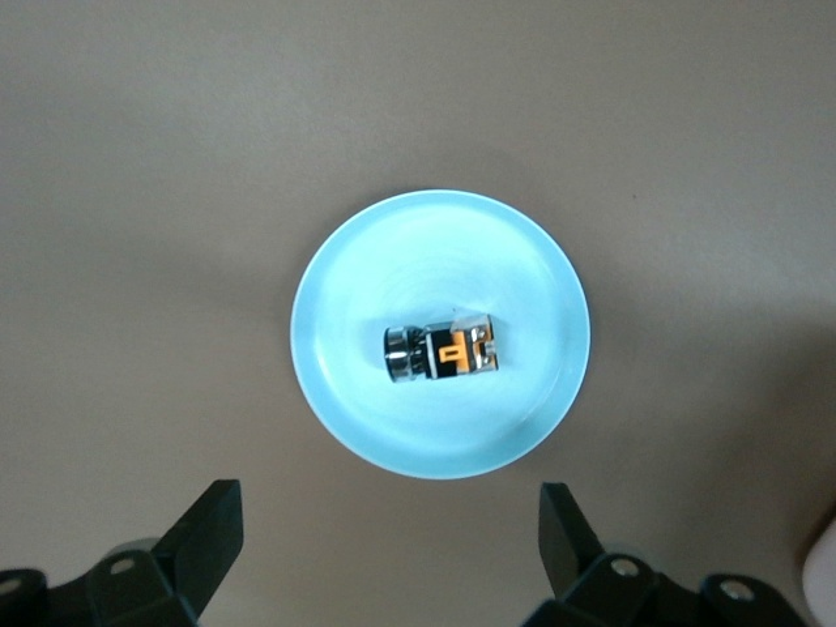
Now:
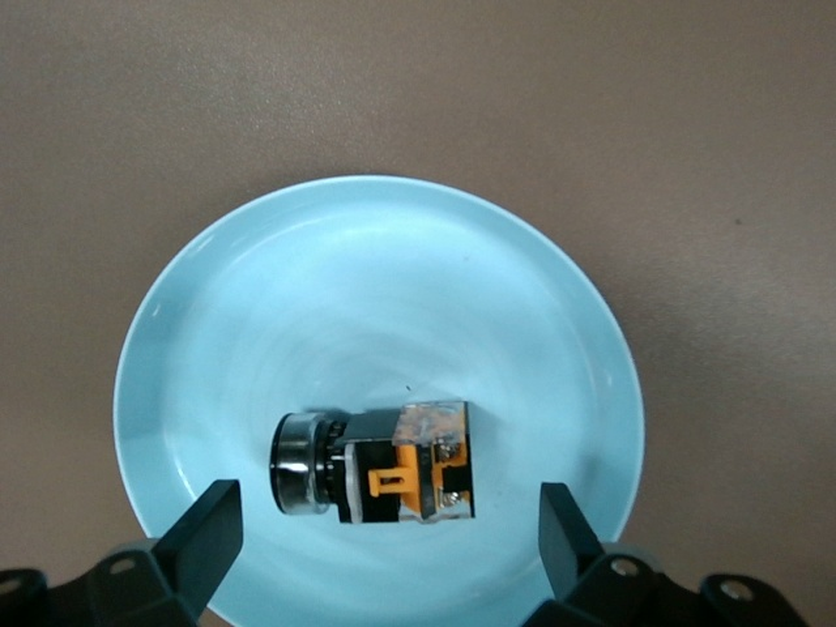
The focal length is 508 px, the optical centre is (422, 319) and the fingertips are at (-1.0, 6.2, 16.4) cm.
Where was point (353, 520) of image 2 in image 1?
[433, 376]
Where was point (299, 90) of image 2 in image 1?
[381, 146]
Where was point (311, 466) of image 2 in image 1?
[407, 353]
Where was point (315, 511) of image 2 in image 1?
[411, 379]
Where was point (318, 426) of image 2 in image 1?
[407, 332]
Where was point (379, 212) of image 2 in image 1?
[432, 209]
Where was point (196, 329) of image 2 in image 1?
[331, 286]
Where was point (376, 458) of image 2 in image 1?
[442, 341]
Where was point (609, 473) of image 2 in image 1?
[574, 345]
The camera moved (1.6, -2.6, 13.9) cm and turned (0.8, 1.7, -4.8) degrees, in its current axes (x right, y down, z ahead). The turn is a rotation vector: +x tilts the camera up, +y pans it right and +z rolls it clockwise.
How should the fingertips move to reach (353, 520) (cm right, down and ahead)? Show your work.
Same point in image 1: (433, 376)
Lens distortion: small
Corrected for the turn = (433, 376) rotated by (-0.8, -1.7, 4.8) degrees = (413, 383)
Parallax in y = 383 - 520 = -137 px
Pixels from centre = 383 - 319 = 64 px
Depth = (focal length * move down - pixels from centre * move ahead) / parallax = (508 * (-2.6) - 64 * 13.9) / (-137) = (-1320.8 - 889.6) / (-137) = -2210.4 / (-137) = 16.1 cm
Right of the camera = (x - centre x) * depth / focal length = (353 - 422) * 16.1 / 508 = -2.2 cm
Down from the camera = (y - centre y) * depth / focal length = (520 - 319) * 16.1 / 508 = 6.4 cm
Offset = (right, down, depth) - fingertips = (-2.2, 6.4, 16.1) - (-1.0, 6.2, 16.4) = (-1.2, 0.2, -0.3) cm
Between the fingers? yes
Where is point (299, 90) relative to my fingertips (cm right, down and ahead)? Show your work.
Same point in image 1: (381, 146)
Lens distortion: small
Corrected for the turn = (381, 146) rotated by (-0.8, -1.7, 4.8) degrees = (380, 150)
Parallax in x = 380 - 299 = 81 px
Pixels from centre = 380 - 422 = -42 px
Depth = (focal length * move right - pixels from centre * move ahead) / parallax = (508 * 1.6 - (-42) * 13.9) / 81 = (812.8 - (-583.8)) / 81 = 1396.6 / 81 = 17.2 cm
Right of the camera = (x - centre x) * depth / focal length = (299 - 422) * 17.2 / 508 = -4.2 cm
Down from the camera = (y - centre y) * depth / focal length = (90 - 319) * 17.2 / 508 = -7.8 cm
Offset = (right, down, depth) - fingertips = (-4.2, -7.8, 17.2) - (-1.0, 6.2, 16.4) = (-3.2, -14.0, 0.8) cm
Between the fingers? no
